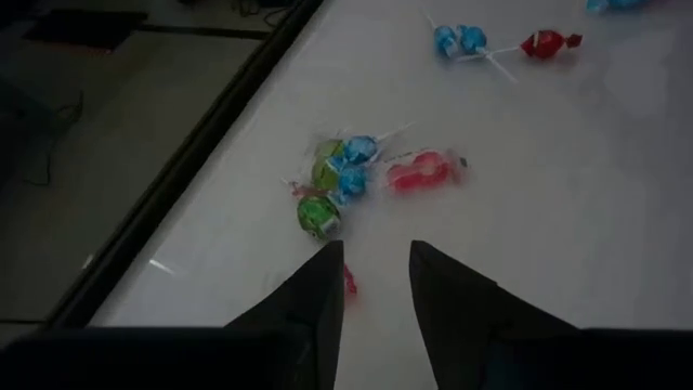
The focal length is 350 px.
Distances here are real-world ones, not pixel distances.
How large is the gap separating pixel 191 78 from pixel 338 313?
7.273 feet

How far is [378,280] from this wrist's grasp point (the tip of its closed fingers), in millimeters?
120

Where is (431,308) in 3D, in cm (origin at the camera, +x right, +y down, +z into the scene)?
(2.0, 2.7, 8.5)

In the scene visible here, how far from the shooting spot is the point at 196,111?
5.907ft

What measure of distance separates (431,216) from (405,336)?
7.9 centimetres

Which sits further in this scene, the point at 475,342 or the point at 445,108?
the point at 445,108

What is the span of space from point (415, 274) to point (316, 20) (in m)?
0.38

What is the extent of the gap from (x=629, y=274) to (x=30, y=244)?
86.54 inches

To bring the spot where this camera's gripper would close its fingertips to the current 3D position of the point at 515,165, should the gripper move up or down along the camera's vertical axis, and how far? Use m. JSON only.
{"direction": "up", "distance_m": 0.041}

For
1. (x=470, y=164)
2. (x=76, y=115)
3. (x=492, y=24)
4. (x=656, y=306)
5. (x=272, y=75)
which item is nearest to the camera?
(x=656, y=306)

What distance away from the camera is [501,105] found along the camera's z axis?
26.6cm

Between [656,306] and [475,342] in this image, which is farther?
[656,306]

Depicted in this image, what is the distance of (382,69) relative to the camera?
0.33 m

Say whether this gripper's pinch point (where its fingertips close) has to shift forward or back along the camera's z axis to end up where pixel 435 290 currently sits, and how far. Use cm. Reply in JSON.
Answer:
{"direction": "back", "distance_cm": 2.8}

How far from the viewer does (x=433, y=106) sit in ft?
0.94

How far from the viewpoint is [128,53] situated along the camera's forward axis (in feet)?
7.80

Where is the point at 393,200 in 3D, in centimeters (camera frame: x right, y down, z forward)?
(3.2, 0.2, 25.1)

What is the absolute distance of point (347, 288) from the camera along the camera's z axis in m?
0.23

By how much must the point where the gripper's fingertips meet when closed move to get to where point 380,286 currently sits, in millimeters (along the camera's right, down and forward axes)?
(10, 37, 112)

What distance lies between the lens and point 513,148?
0.804 ft

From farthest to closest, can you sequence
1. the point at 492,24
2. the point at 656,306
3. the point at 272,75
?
the point at 272,75 > the point at 492,24 > the point at 656,306

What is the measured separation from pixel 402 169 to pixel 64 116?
106.19 inches

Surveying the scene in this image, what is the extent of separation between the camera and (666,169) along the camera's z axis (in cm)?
20.8

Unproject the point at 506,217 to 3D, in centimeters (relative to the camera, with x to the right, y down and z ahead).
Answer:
(10.0, 1.2, 22.1)

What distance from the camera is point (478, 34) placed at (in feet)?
0.96

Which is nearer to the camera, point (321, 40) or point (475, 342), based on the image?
point (475, 342)

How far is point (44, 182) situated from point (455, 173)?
2351 mm
